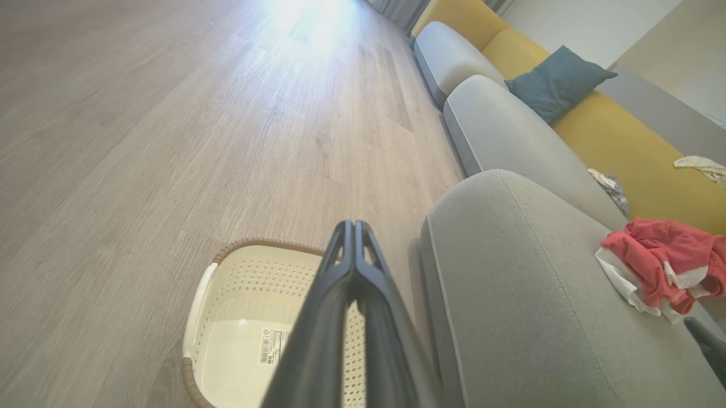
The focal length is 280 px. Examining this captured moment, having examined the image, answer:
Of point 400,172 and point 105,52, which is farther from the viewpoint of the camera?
point 400,172

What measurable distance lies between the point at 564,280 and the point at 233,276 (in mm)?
523

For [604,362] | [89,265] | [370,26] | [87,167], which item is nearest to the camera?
[604,362]

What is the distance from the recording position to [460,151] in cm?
145.4

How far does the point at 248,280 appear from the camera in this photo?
45.7 centimetres

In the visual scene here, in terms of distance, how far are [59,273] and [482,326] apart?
0.68 metres

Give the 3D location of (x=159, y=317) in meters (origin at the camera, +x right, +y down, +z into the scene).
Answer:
(-0.311, 0.188, 0.419)

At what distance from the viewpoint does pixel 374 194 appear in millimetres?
906

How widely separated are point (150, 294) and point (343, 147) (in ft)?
2.31

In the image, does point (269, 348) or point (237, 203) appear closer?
point (269, 348)

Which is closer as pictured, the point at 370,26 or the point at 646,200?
the point at 646,200

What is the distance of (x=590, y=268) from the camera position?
1.521 ft

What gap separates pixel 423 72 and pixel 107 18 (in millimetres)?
1908

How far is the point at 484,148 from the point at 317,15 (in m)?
1.39

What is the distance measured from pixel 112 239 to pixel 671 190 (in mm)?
1817

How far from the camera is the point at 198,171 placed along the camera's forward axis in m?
0.62

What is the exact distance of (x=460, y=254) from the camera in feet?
1.98

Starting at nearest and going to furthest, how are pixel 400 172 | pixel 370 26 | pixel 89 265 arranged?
pixel 89 265
pixel 400 172
pixel 370 26

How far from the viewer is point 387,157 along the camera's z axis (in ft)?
3.62

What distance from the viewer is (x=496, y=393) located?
0.42 m

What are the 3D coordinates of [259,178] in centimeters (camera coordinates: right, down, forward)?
(-25.5, -4.4, 70.0)

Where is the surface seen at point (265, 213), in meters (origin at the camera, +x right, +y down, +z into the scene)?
(-0.221, 0.042, 0.642)

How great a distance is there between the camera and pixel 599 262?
0.49 metres
